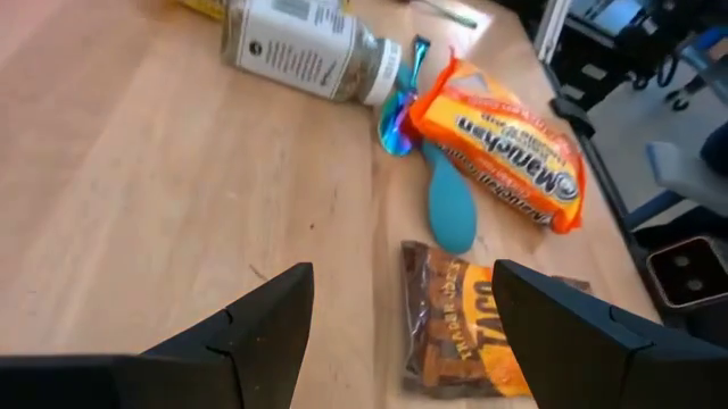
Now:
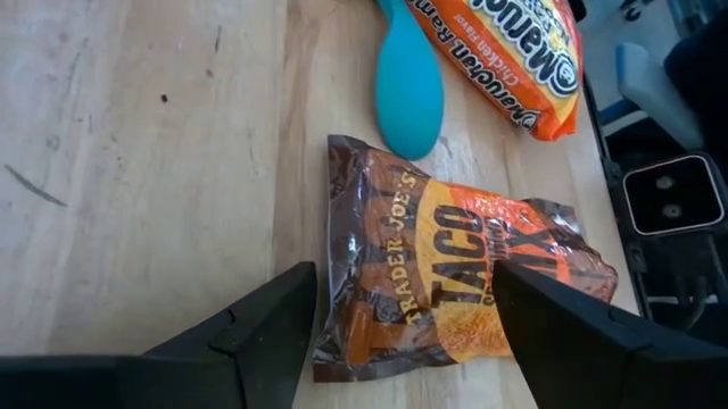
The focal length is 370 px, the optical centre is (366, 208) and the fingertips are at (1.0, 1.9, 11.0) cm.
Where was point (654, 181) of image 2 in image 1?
[673, 260]
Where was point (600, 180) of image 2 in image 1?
[627, 263]
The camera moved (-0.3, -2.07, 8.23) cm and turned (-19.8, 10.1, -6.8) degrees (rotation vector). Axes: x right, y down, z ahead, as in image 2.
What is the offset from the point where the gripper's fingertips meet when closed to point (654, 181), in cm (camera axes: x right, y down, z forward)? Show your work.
Same point in image 1: (673, 260)
Lens distortion: small
Corrected for the turn = (673, 260) rotated by (19.8, -10.1, 6.8) degrees = (575, 161)
Parallax in x = 575 - 654 = -79 px
Pixels from centre = 575 - 366 = 209 px
Depth = (focal length * move right - pixels from centre * move ahead) / parallax = (370 * (-0.3) - 209 * 8.23) / (-79) = (-111 - 1720.07) / (-79) = -1831.07 / (-79) = 23.2 cm
Right of the camera ≈ 18.3 cm
Down from the camera ≈ -1.7 cm
From the fingertips = (right, down, depth) - fingertips = (18.3, -1.7, 23.2) - (1.0, 1.9, 11.0) = (17.3, -3.6, 12.2) cm
Would the fingertips close on that exact spot? no
